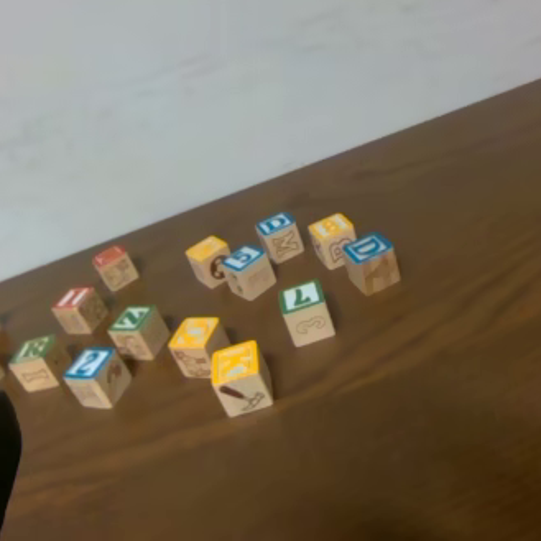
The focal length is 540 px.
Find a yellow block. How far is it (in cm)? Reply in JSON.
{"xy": [234, 359], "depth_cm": 33.2}
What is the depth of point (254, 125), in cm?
60.2
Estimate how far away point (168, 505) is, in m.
0.294
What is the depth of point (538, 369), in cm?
29.5
